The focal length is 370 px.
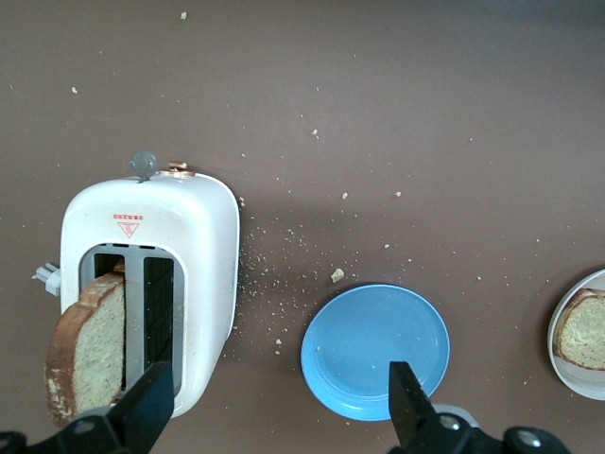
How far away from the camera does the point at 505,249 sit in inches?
19.19

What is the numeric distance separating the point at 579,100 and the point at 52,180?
2.170 feet

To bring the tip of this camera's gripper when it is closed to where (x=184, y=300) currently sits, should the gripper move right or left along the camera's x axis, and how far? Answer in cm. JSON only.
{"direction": "left", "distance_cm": 9.3}

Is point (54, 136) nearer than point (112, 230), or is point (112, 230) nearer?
point (112, 230)

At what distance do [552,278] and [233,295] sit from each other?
0.43 metres

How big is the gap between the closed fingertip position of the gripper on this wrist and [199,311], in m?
0.18

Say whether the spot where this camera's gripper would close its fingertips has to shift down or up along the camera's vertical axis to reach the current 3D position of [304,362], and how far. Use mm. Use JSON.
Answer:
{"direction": "down", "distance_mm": 113}

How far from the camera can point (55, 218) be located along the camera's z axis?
45.6cm

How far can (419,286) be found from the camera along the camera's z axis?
1.618ft

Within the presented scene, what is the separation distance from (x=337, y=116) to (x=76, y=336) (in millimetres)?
350

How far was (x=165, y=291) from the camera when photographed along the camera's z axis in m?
0.36

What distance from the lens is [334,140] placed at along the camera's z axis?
452mm

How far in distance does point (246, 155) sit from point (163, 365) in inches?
13.47

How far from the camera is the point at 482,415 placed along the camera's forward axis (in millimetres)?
536

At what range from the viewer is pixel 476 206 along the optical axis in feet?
1.56

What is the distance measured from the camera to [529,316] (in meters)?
0.51

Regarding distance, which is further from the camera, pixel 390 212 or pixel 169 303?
pixel 390 212

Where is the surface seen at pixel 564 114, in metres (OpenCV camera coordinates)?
(0.325, -0.146, 0.455)

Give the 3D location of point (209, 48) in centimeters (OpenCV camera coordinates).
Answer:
(-11.3, -21.4, 42.6)

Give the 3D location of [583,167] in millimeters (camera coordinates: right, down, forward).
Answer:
(359, -82, 469)

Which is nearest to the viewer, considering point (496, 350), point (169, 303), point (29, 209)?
point (169, 303)

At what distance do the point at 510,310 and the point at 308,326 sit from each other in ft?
0.93

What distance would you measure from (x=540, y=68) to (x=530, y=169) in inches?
4.81

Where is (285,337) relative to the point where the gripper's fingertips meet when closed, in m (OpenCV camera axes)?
(-0.018, 0.083, 0.336)

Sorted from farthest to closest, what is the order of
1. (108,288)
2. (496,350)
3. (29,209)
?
(496,350) > (29,209) > (108,288)

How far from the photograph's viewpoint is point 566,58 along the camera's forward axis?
44.2 centimetres

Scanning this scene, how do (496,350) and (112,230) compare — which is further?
(496,350)
